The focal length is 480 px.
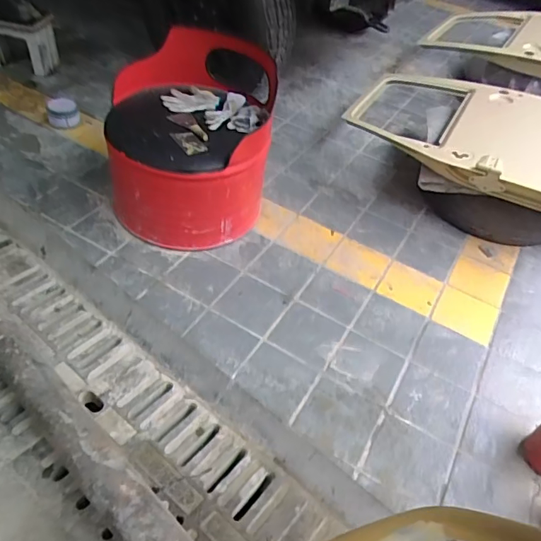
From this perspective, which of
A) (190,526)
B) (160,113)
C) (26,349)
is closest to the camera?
(190,526)

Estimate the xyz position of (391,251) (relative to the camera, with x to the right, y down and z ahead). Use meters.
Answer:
(0.466, -0.074, 1.849)

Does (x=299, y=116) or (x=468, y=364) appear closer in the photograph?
(x=468, y=364)

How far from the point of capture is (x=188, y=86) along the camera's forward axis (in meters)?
1.800

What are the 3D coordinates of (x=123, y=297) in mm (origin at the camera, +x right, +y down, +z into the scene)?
(-468, 88, 1537)

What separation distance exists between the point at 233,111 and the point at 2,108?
3.987 ft

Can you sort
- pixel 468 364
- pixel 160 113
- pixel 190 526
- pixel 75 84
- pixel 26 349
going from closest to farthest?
pixel 190 526 → pixel 26 349 → pixel 468 364 → pixel 160 113 → pixel 75 84

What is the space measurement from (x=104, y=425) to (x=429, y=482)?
0.871 metres

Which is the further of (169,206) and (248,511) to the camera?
(169,206)

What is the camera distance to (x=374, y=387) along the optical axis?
1.410 m

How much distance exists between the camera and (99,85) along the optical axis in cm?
250.0

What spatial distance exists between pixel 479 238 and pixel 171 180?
47.91 inches

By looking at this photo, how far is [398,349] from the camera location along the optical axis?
5.009 feet

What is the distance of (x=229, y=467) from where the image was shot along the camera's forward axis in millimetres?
1275

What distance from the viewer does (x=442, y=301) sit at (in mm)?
1690

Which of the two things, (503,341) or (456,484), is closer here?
(456,484)

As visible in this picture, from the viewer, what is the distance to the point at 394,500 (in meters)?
1.185

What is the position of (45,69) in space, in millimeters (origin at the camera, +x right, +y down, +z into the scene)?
(-1178, -1055, 2521)

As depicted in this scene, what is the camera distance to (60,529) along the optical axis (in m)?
1.105

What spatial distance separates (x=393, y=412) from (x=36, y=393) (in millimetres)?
957

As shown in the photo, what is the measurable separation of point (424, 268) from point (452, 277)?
0.338 feet

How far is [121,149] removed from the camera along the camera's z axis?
1535 millimetres

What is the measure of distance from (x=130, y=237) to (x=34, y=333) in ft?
1.473
